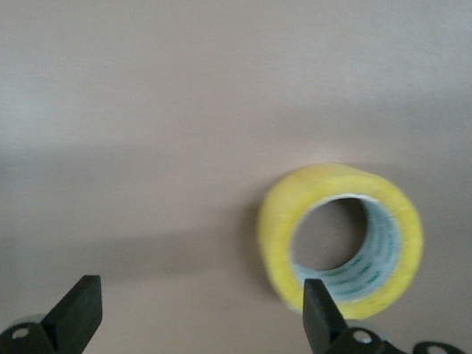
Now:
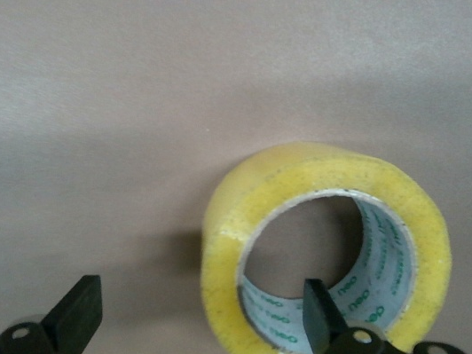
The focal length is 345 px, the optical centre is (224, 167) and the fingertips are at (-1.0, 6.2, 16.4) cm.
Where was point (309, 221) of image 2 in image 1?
[330, 215]
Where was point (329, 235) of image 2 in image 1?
[344, 224]
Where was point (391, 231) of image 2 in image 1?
[384, 221]
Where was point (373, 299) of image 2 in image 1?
[372, 268]
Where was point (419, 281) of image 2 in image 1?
[402, 253]
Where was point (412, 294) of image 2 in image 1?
[398, 261]
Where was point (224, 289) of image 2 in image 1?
[279, 267]
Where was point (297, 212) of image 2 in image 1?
[323, 208]
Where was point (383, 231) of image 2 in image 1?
[379, 222]
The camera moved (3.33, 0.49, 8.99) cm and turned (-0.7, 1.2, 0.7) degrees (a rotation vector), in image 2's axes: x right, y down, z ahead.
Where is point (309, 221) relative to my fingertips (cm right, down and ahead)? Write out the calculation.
In image 1: (330, 215)
Lens distortion: small
Without the rotation = (330, 215) rotated by (0.7, -1.2, -0.7) degrees = (323, 209)
Shift in x = 323 - 309 = 14 px
Pixels from centre = 323 - 224 = 99 px
Depth = (focal length · move right - pixels from centre · move ahead) / shift = (345 · 3.33 - 99 · 8.99) / 14 = (1148.85 - 890.01) / 14 = 258.84 / 14 = 18.5 cm
Right of the camera = (x - centre x) · depth / focal length = (309 - 224) · 18.5 / 345 = 4.6 cm
Down from the camera = (y - centre y) · depth / focal length = (221 - 167) · 18.5 / 345 = 2.9 cm
From the fingertips = (right, down, depth) - fingertips = (4.6, 2.9, 18.5) - (-1.0, 6.2, 16.4) = (5.6, -3.3, 2.1) cm
Between the fingers? no
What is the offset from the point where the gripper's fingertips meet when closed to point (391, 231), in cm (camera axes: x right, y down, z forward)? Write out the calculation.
In image 1: (384, 221)
Lens distortion: small
Without the rotation = (384, 221) rotated by (0.7, -1.2, -0.7) degrees = (376, 214)
Shift in y = 214 - 231 = -17 px
Pixels from centre = 214 - 167 = 47 px
Depth = (focal length · move down - pixels from centre · move ahead) / shift = (345 · 0.49 - 47 · 8.99) / (-17) = (169.05 - 422.53) / (-17) = -253.48 / (-17) = 14.9 cm
Right of the camera = (x - centre x) · depth / focal length = (391 - 224) · 14.9 / 345 = 7.2 cm
Down from the camera = (y - centre y) · depth / focal length = (231 - 167) · 14.9 / 345 = 2.8 cm
From the fingertips = (right, down, depth) - fingertips = (7.2, 2.8, 14.9) - (-1.0, 6.2, 16.4) = (8.2, -3.4, -1.5) cm
Between the fingers? no
